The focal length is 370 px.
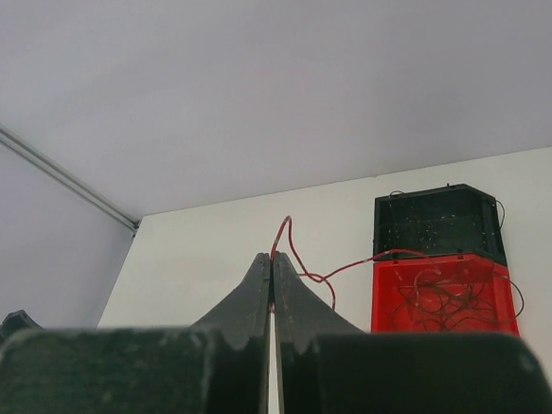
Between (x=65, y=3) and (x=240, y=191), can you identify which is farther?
(x=240, y=191)

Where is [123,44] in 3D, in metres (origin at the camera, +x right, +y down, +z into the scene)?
(-0.249, -0.266, 0.605)

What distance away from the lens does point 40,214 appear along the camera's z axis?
2.991ft

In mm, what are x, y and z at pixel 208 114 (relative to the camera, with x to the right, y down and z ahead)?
(-127, -175, 703)

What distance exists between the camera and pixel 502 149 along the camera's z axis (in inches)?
25.45

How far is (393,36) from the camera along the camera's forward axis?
0.517m

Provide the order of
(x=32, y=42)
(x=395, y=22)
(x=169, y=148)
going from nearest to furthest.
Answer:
(x=395, y=22)
(x=32, y=42)
(x=169, y=148)

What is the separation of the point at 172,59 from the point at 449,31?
41.9 cm

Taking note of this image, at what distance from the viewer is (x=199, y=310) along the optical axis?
0.787 m

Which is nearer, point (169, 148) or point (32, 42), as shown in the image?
point (32, 42)

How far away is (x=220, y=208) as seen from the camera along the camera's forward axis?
3.091 feet

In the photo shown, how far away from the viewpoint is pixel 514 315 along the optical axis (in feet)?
1.555

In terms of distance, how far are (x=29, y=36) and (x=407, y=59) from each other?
2.028 ft

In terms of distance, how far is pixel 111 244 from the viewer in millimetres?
1076

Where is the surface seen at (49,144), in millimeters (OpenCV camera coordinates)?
(-538, -148, 874)

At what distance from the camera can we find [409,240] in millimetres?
602

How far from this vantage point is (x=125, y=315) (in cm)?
89.3

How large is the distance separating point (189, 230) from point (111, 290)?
0.314m

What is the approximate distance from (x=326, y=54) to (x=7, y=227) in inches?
31.60

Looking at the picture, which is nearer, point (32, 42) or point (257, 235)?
point (32, 42)

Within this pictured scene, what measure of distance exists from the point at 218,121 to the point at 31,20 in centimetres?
33.6

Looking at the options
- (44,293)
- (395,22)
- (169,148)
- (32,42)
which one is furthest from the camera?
(44,293)

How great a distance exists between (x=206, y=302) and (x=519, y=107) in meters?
0.674
